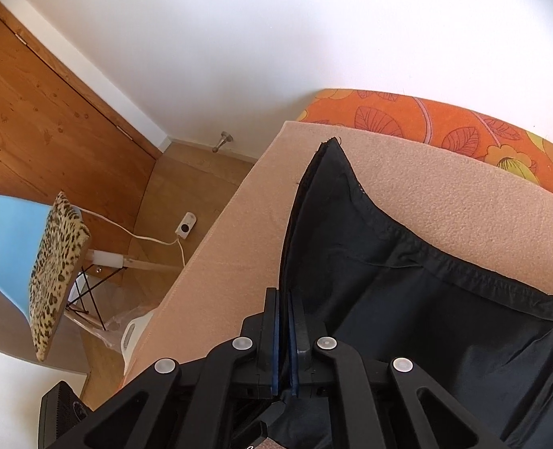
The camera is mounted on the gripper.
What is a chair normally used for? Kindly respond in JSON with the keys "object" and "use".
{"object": "chair", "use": "sitting"}
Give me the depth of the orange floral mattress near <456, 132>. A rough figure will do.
20 centimeters, roughly.
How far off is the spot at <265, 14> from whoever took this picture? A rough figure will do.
Roughly 25 centimeters from the viewpoint.
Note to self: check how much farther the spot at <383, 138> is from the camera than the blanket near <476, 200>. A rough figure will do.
That's about 8 centimeters.
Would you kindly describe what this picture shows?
A black gripper is positioned at a piece of dark fabric lying on a peach-coloured covered surface, with a chair and a wooden door in the background.
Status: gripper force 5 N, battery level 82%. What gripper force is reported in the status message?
5 N
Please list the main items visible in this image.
Black fabric, bed, chair, power strip, gripper
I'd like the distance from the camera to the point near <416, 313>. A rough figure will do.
Depth: 15 centimeters.
